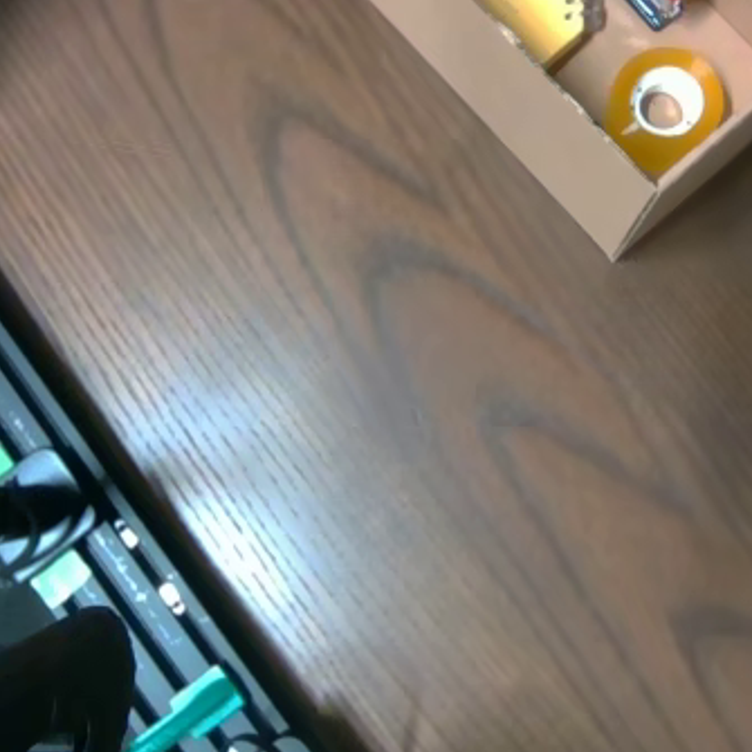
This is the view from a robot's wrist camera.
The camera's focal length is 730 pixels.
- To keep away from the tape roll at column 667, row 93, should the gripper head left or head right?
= left
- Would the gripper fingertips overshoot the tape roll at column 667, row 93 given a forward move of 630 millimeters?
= Yes
